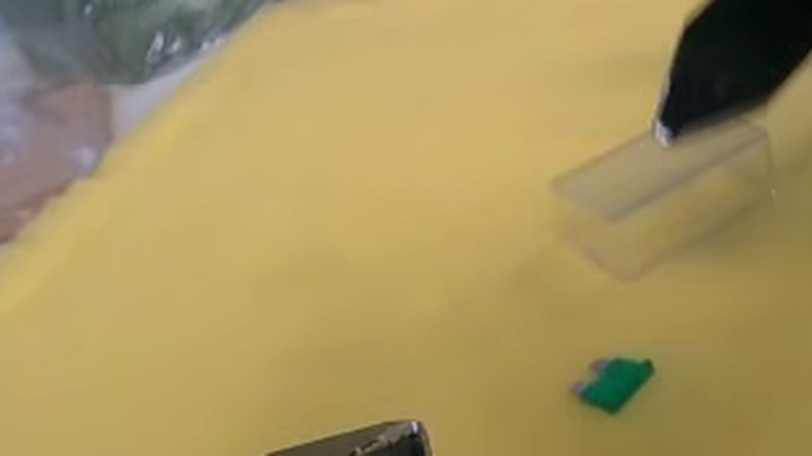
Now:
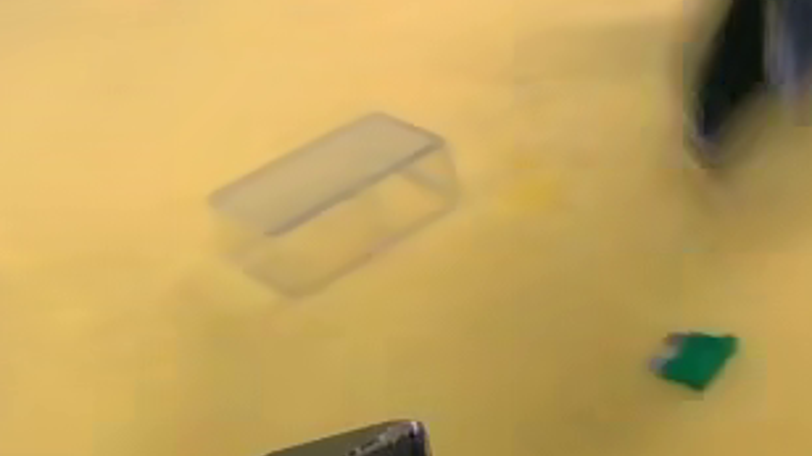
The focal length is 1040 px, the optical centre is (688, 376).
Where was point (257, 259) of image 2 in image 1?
[587, 244]
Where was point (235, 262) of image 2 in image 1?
[567, 247]
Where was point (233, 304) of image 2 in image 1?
[571, 285]
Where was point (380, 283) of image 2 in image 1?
[704, 265]
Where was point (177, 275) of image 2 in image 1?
[517, 259]
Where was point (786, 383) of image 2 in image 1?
out of view
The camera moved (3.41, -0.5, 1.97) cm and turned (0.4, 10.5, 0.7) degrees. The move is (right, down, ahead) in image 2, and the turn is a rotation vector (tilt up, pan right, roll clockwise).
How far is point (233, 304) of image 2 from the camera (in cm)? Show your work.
Match in image 1: (571, 285)
Lens distortion: small
With the camera's turn undone = (571, 285) rotated by (-0.4, -10.5, -0.7) degrees = (371, 292)
Disparity in x = 371 - 233 = 138 px
Pixels from centre = 371 - 688 = -317 px
Depth = (focal length * move right - pixels from centre * move ahead) / disparity = (1040 * 3.41 - (-317) * 1.97) / 138 = (3546.4 - (-624.49)) / 138 = 4170.89 / 138 = 30.2 cm
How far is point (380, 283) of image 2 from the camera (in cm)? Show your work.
Match in image 1: (704, 265)
Lens distortion: small
With the camera's turn undone = (704, 265) rotated by (-0.4, -10.5, -0.7) degrees = (510, 272)
Disparity in x = 510 - 380 = 130 px
Pixels from centre = 510 - 688 = -178 px
Depth = (focal length * move right - pixels from centre * move ahead) / disparity = (1040 * 3.41 - (-178) * 1.97) / 130 = (3546.4 - (-350.66)) / 130 = 3897.06 / 130 = 30.0 cm
